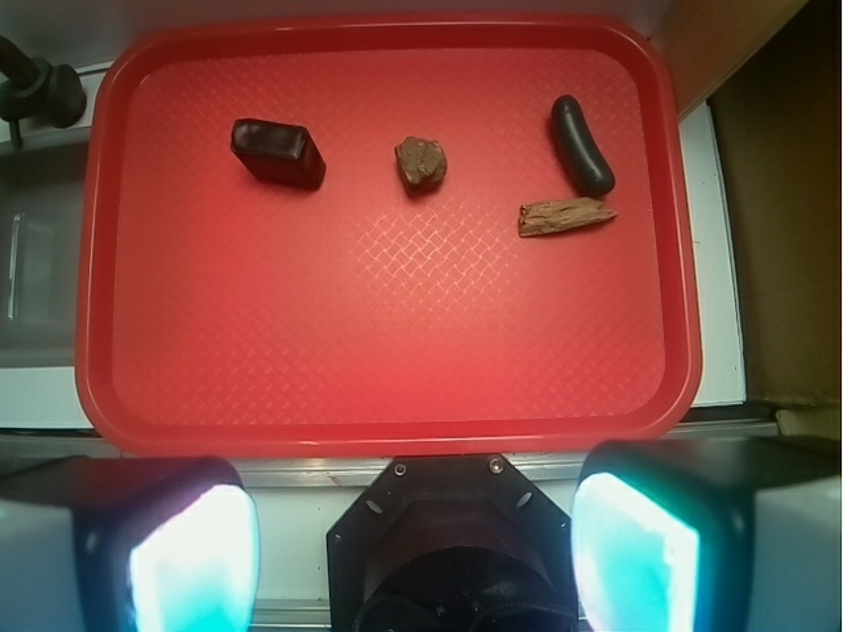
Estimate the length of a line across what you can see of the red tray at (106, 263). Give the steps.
Real span ≈ 41.2 cm
Opposite edges: (81, 241), (690, 233)
Span in pixels = √((690 − 81)² + (241 − 233)²) = 609 px
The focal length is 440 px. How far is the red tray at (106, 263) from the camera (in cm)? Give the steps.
Depth = focal length × real span ÷ span in pixels = 440 × 41.2 ÷ 609 = 29.8 cm
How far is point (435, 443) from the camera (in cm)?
26.8
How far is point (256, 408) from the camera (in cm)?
28.5
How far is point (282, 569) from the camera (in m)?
0.283
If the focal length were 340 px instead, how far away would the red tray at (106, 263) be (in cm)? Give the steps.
Depth = focal length × real span ÷ span in pixels = 340 × 41.2 ÷ 609 = 23.0 cm
